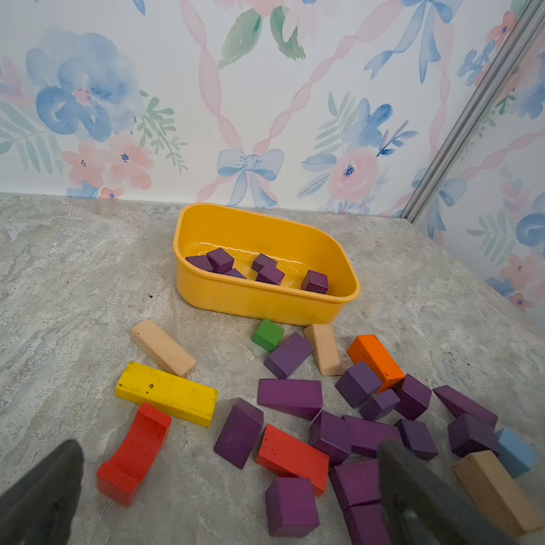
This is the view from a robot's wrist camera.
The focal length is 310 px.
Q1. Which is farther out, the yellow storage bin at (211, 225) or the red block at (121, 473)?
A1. The yellow storage bin is further away.

